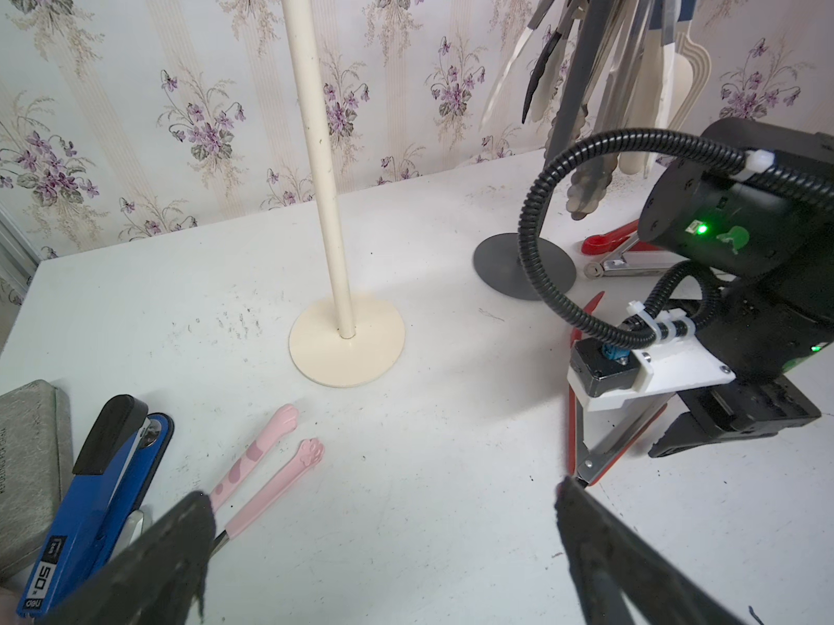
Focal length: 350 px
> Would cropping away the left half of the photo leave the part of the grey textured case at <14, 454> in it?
no
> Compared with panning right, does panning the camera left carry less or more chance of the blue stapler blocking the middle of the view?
more
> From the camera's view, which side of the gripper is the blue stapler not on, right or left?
right
